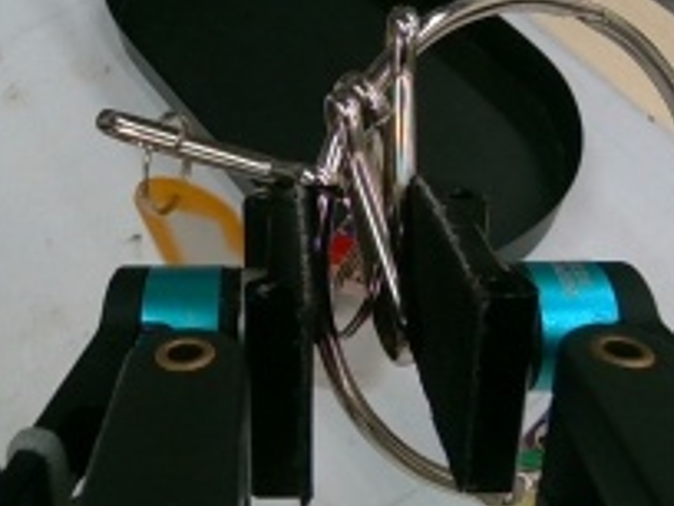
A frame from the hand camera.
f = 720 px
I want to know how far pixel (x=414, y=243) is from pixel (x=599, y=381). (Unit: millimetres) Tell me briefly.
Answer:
Estimated: 43 mm.
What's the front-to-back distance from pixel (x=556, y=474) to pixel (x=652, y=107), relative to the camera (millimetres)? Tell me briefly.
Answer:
317 mm.
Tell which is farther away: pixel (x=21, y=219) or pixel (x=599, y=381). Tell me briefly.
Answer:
Pixel (x=21, y=219), I'd say.
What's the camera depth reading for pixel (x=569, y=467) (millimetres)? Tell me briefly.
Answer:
I'd say 73 mm.
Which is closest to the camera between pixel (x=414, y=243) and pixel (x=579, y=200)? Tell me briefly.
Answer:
Pixel (x=414, y=243), I think.
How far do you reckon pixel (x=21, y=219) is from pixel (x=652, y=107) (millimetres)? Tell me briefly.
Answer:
335 mm
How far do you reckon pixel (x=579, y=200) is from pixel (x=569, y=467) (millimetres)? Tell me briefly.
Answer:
Looks like 294 mm.
